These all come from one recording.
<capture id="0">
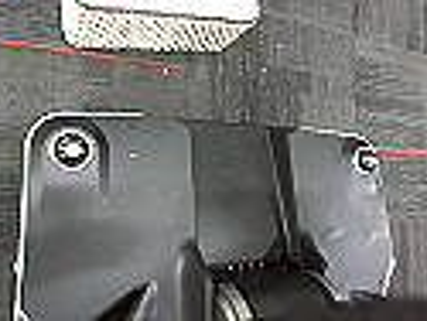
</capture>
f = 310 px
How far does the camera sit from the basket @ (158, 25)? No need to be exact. 621 mm.
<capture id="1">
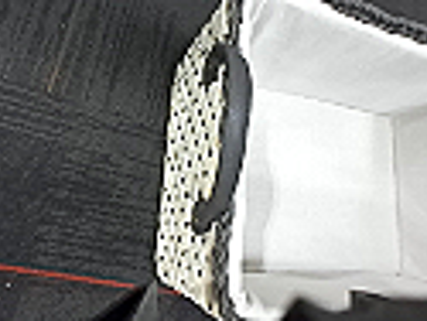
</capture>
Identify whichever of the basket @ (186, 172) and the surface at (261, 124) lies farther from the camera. The surface at (261, 124).
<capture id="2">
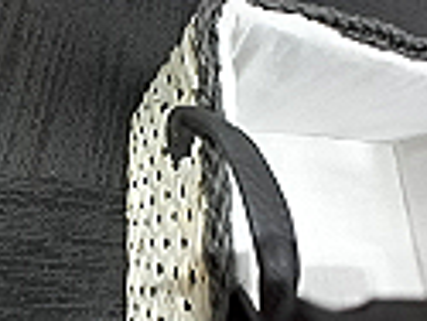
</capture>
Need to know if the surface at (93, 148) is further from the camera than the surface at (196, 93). Yes.
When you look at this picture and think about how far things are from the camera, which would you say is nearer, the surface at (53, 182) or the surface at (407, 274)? The surface at (53, 182).
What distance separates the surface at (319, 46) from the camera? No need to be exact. 208 mm.
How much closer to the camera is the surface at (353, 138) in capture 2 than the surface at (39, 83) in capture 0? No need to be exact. 214 mm.
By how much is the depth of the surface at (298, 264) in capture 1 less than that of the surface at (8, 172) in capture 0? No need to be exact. 170 mm.
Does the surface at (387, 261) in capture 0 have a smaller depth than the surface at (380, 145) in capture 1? No.
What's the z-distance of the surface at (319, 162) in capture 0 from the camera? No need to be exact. 594 mm.
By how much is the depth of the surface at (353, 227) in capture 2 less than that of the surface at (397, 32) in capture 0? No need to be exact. 787 mm.
